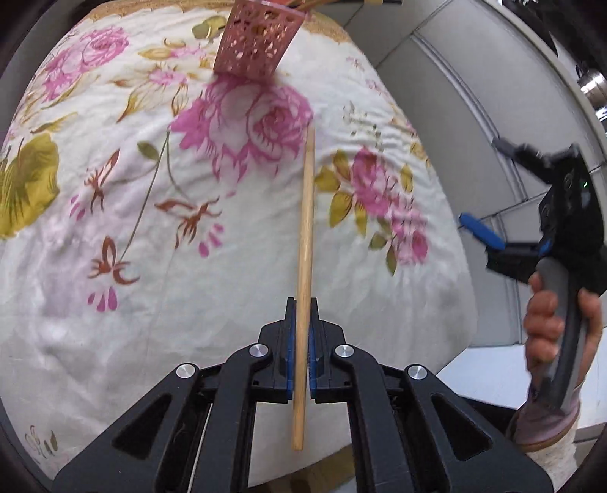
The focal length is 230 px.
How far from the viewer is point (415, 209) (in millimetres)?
232

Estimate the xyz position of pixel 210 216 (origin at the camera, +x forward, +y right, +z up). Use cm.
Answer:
(13.9, -5.9, 2.0)

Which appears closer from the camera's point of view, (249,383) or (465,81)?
(249,383)

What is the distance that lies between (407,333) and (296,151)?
7.15 inches

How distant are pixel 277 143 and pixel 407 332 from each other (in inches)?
7.62

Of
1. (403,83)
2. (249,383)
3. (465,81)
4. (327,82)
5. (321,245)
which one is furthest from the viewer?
(403,83)

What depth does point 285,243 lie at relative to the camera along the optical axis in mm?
156

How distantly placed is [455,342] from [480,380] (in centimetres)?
50.7

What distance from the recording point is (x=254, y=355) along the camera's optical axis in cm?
7.4

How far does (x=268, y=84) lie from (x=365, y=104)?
5.39 inches

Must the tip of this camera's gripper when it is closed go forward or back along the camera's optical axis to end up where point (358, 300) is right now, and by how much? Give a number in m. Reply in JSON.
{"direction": "forward", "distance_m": 0.036}

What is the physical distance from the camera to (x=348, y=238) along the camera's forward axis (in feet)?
0.590

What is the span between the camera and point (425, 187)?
25.7 centimetres

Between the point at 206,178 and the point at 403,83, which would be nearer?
the point at 206,178

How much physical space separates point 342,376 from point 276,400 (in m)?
0.024

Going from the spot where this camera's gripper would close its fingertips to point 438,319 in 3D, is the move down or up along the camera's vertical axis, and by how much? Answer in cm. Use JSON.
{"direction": "down", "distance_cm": 3.7}

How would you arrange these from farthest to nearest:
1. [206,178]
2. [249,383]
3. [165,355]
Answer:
[206,178] → [165,355] → [249,383]

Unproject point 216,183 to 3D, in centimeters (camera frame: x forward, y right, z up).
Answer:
(14.6, -5.9, 4.4)

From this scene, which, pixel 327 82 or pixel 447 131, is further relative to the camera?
pixel 447 131

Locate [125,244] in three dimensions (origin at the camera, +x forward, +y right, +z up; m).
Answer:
(0.109, -0.106, 0.002)

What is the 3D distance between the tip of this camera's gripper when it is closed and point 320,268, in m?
0.039

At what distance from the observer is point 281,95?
201 millimetres

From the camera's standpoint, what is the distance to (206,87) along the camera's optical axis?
166 mm

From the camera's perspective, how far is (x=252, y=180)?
0.520 feet

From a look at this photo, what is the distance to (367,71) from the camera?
314 millimetres

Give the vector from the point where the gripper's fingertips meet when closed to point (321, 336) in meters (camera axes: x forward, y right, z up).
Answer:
(-0.040, 0.007, -0.001)

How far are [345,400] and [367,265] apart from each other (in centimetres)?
12.6
